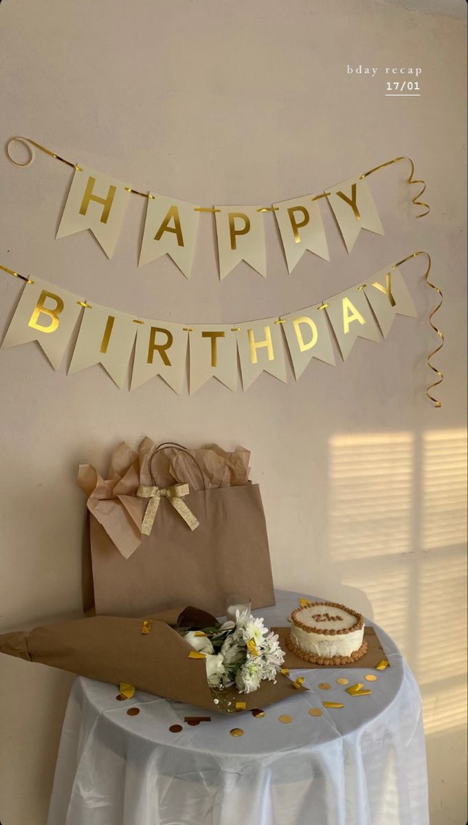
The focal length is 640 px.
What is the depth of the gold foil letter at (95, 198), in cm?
148.6
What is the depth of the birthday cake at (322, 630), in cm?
130.4
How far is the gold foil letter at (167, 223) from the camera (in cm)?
156.4
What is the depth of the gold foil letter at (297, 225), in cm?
169.0
